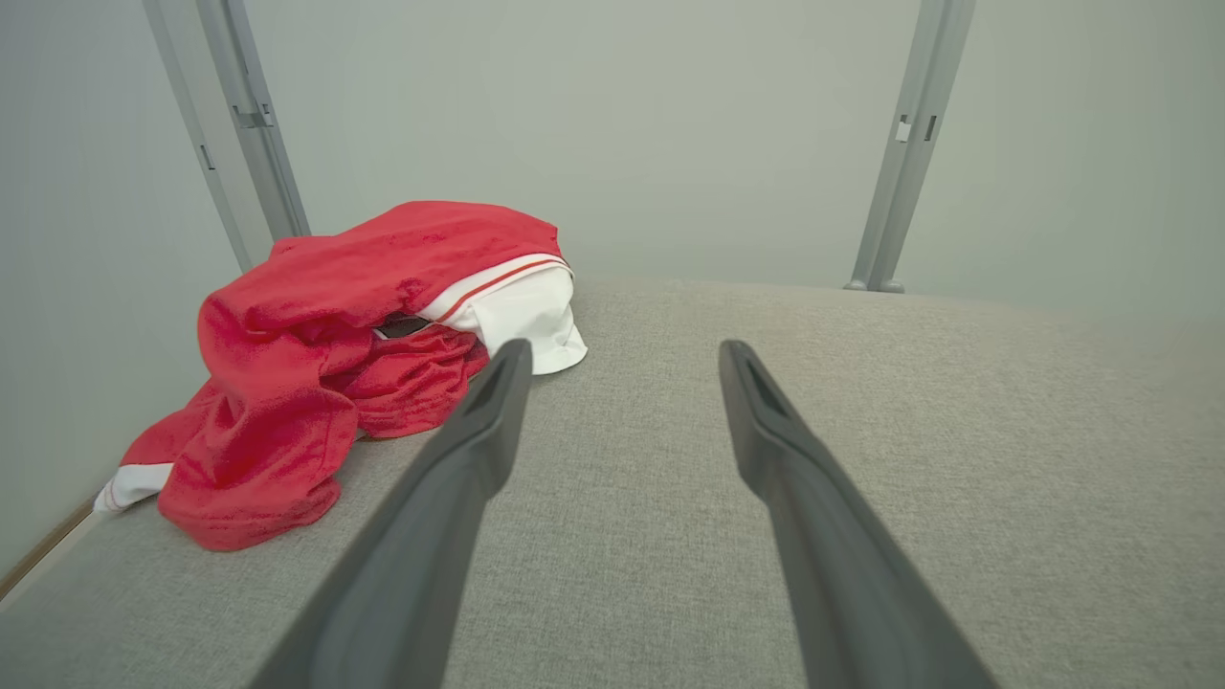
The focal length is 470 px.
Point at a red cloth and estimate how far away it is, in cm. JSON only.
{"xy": [312, 381], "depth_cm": 22.5}
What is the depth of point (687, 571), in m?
0.202
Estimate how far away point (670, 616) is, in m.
0.187
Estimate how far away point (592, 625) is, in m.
0.185
